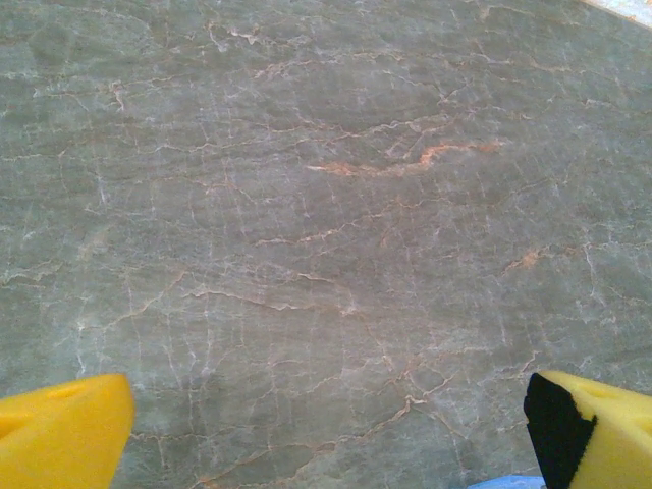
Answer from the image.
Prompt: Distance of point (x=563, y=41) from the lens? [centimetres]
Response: Approximately 42.5 cm.

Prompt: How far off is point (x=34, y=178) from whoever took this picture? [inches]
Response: About 9.0 in from the camera.

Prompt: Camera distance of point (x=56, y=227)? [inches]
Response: 8.8 in or so.

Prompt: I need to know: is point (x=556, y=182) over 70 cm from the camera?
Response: No

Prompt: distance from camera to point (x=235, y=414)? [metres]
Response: 0.219 m from the camera.

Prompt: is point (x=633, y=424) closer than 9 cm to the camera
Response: Yes

